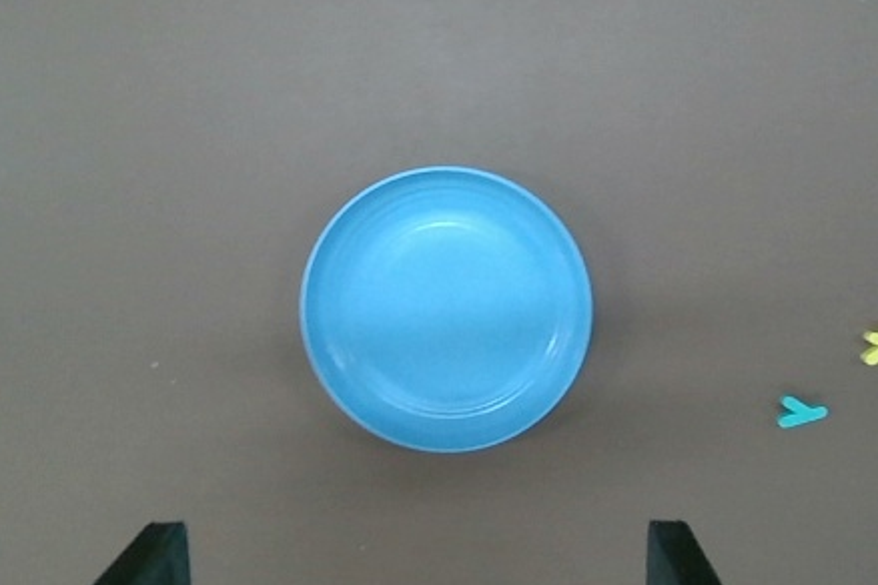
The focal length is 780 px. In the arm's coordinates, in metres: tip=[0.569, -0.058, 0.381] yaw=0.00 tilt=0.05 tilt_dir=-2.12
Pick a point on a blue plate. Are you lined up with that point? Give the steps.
Blue plate: at (448, 295)
Where the gripper would land: (468, 264)
Offset right in the image ≈ -0.014 m
Offset up in the image ≈ -0.022 m
Image right, in the arm's axes = (cos(yaw), sin(yaw)) = (cos(0.00), sin(0.00)) = (1.000, 0.000)
Image up, in the arm's axes = (-sin(yaw), cos(yaw)) = (0.000, 1.000)
Move = offset right · image right + offset up · image up = -0.014 · (1.000, 0.000) + (-0.022) · (0.000, 1.000) = (-0.014, -0.022) m
New position = tip + move = (0.569, -0.058) + (-0.014, -0.022) = (0.555, -0.080) m
Length of the move = √((-0.014)² + (-0.022)²) = 0.026 m
Lined up (within 0.02 m)? 0.026 ≥ 0.02, so no
